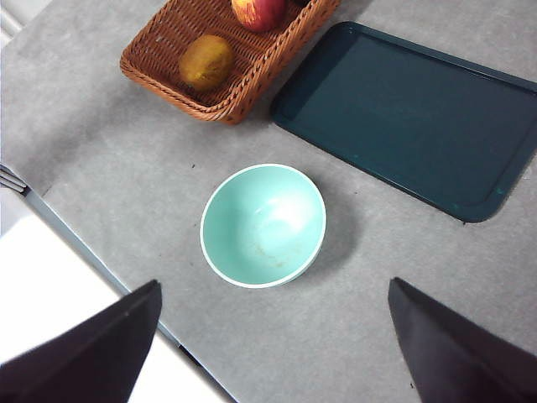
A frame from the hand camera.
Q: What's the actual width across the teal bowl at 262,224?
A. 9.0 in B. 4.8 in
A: B
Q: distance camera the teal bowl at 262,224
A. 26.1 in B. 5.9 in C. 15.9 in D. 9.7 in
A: C
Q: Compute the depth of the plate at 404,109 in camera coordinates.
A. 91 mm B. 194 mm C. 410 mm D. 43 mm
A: C
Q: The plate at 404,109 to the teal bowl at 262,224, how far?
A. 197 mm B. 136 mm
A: A
